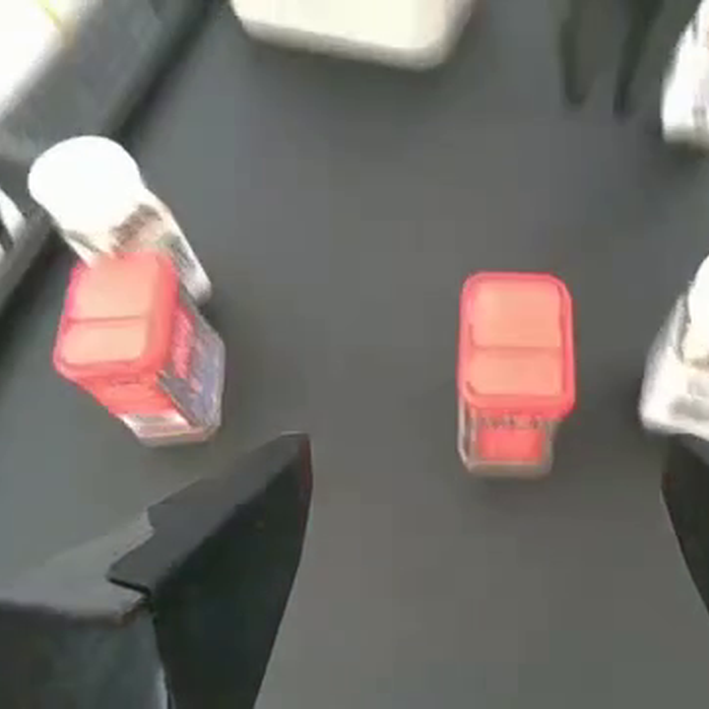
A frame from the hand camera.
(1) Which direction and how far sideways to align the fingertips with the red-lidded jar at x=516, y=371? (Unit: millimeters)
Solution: 26 millimeters to the right.
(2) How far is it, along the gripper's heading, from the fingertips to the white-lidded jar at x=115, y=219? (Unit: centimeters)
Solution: 21 centimeters.
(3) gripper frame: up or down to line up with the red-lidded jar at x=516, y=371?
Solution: Down.
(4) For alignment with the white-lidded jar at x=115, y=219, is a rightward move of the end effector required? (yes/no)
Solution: No.
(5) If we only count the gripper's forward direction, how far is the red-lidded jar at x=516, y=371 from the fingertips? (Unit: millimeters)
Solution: 152 millimeters.
